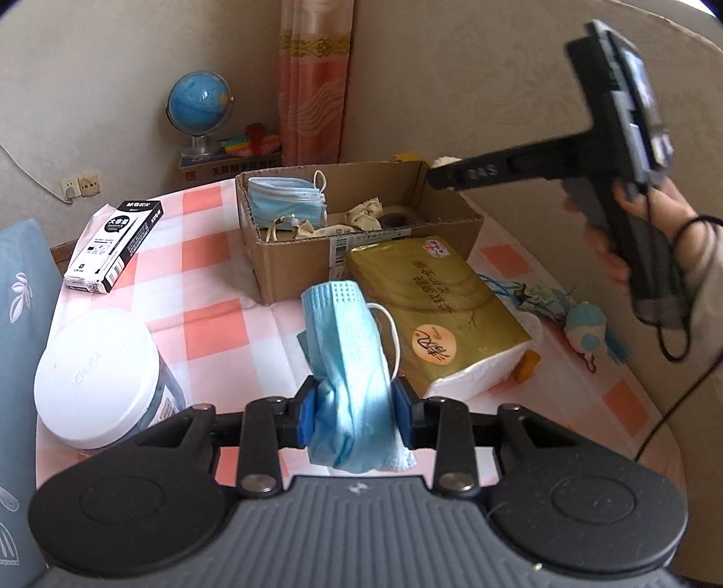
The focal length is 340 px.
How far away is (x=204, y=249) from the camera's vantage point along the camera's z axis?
340mm

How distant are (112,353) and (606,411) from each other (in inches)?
15.70

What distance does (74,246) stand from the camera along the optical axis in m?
1.008

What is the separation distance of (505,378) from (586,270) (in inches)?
7.74

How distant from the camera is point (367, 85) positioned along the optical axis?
0.673 metres

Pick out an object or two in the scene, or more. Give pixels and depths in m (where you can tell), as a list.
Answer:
- white-lidded jar [100,375]: 0.153 m
- black-and-white carton [113,244]: 0.304 m
- gold tissue pack [434,312]: 0.226 m
- dark scrunchie [400,220]
- crumpled blue face mask [348,362]: 0.130 m
- blue tasselled charm [583,325]: 0.272 m

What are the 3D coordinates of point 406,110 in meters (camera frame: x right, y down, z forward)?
(0.095, -0.380, 0.578)

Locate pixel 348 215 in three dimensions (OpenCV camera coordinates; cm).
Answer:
(-1.0, -9.9, 36.8)

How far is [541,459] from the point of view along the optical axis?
0.062 metres

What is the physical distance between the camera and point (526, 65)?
312 millimetres

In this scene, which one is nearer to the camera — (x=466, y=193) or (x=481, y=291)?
(x=481, y=291)

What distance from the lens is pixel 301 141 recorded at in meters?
0.808

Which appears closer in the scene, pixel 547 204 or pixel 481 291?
pixel 481 291

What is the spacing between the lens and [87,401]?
0.140 m

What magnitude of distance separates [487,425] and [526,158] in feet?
0.465

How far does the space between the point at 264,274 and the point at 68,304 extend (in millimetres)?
237

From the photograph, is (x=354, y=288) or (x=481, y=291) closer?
(x=354, y=288)

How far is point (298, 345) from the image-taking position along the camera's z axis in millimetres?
268
